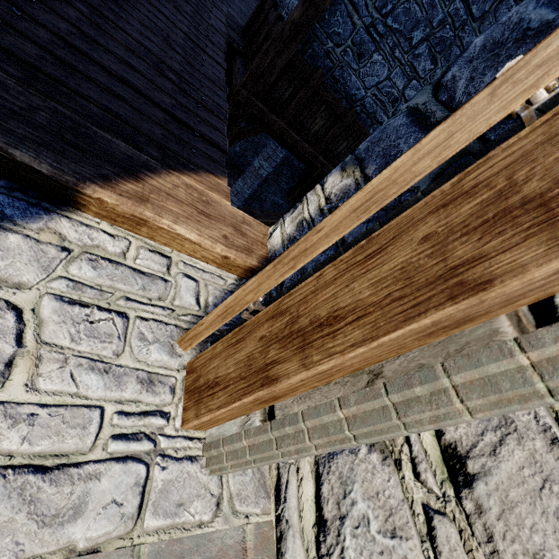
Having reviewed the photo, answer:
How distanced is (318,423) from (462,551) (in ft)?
1.98

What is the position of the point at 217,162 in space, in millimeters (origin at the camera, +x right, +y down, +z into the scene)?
(-595, -1116, 2734)

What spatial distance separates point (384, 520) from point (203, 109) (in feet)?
12.0

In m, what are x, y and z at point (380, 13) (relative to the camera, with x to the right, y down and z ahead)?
(1.63, -4.30, 4.65)

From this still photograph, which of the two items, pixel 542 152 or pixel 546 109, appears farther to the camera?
pixel 546 109

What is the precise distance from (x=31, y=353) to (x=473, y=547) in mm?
1805

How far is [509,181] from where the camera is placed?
70 cm

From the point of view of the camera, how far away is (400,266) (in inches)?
33.5

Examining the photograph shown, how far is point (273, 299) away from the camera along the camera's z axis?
4.98ft

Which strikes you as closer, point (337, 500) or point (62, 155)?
point (337, 500)

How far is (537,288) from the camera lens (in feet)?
2.14

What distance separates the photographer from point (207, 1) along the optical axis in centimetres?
562

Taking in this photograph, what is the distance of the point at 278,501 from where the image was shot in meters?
1.57

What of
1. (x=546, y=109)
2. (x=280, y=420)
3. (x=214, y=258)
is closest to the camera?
(x=546, y=109)

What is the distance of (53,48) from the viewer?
2.00 m

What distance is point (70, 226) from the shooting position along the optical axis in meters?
1.63

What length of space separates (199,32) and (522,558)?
6.06 metres

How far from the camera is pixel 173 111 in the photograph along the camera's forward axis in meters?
2.66

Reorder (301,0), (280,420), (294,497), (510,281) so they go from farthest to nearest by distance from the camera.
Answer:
1. (301,0)
2. (294,497)
3. (280,420)
4. (510,281)

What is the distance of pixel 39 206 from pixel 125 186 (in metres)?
0.46

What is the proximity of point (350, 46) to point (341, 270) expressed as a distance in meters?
5.70

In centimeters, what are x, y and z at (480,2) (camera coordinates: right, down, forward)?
(326, -449, 467)

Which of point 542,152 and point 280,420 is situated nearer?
point 542,152
